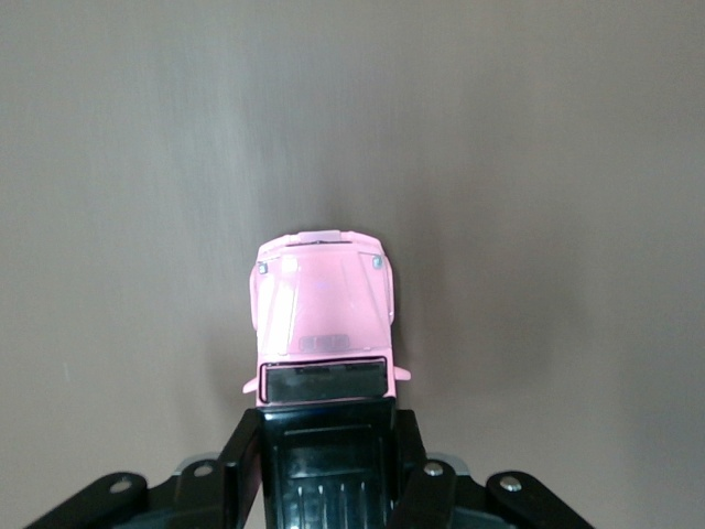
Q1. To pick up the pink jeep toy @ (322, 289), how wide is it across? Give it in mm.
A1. 50 mm

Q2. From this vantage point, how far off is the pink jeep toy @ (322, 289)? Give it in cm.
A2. 14.6 cm

